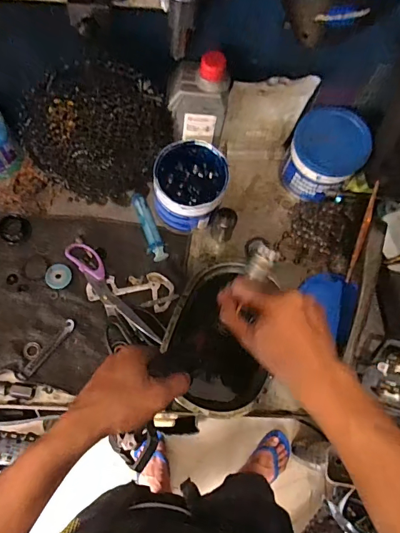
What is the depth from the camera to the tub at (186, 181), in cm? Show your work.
Edge pixels: (189, 140), (189, 233)
Real size parallel to the image plane ≈ 13.3 cm
Apparent size = 233 − 140 = 93 px
Focal length ≈ 410 px
Depth = focal length × real size ÷ apparent size = 410 × 13.3 ÷ 93 = 58.6 cm
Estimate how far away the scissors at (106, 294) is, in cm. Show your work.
Edge pixels: (74, 242), (157, 345)
Real size parallel to the image plane ≈ 18.8 cm
Apparent size = √((157 − 74)² + (345 − 242)²) = 132 px
Depth = focal length × real size ÷ apparent size = 410 × 18.8 ÷ 132 = 58.4 cm
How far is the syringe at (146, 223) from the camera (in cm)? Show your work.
Edge pixels: (136, 193), (160, 261)
Real size parallel to the image plane ≈ 11.0 cm
Apparent size = √((160 − 136)² + (261 − 193)²) = 72 px
Depth = focal length × real size ÷ apparent size = 410 × 11.0 ÷ 72 = 62.6 cm
